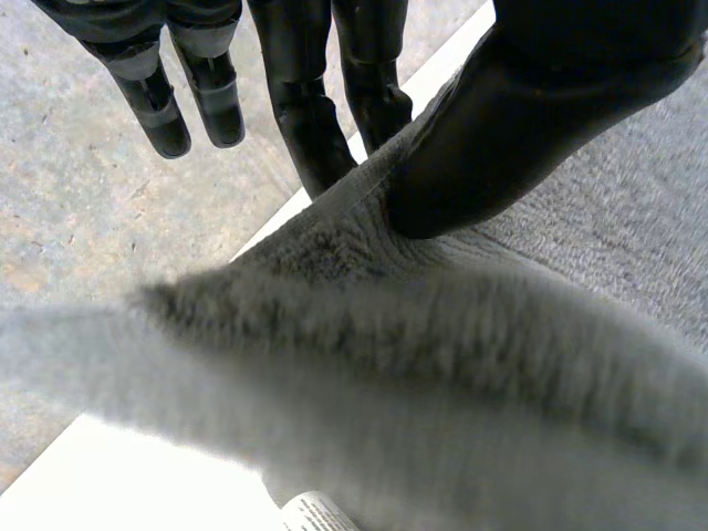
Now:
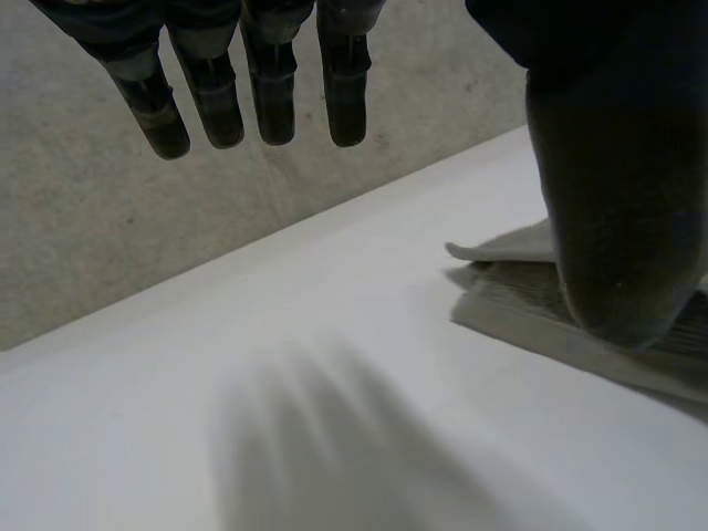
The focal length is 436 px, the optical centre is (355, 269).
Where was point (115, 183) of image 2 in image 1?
[101, 208]
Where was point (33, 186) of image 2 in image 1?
[9, 243]
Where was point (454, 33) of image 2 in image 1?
out of view
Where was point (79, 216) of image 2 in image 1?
[75, 260]
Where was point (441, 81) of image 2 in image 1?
out of view
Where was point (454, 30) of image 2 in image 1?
out of view
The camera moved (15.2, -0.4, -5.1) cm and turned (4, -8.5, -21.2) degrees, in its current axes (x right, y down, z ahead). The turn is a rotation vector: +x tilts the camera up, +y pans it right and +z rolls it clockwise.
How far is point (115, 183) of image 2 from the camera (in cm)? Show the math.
Match in image 1: (101, 208)
Lens distortion: small
With the camera's turn undone = (101, 208) rotated by (-4, 8.5, 21.2) degrees = (213, 172)
Shift in x = 213 − 115 = 98 px
Pixels from centre = 213 − 355 = -142 px
Depth = (focal length × move right − pixels from centre × move ahead) / shift = (436 × 15.2 − (-142) × (-5.1)) / 98 = (6627.2 − 724.2) / 98 = 5903 / 98 = 60.2 cm
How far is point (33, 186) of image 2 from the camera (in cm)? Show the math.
Match in image 1: (9, 243)
Lens distortion: small
With the camera's turn undone = (9, 243) rotated by (-4, 8.5, 21.2) degrees = (129, 174)
Shift in x = 129 − 33 = 96 px
Pixels from centre = 129 − 355 = -226 px
Depth = (focal length × move right − pixels from centre × move ahead) / shift = (436 × 15.2 − (-226) × (-5.1)) / 96 = (6627.2 − 1152.6) / 96 = 5474.6 / 96 = 57.0 cm
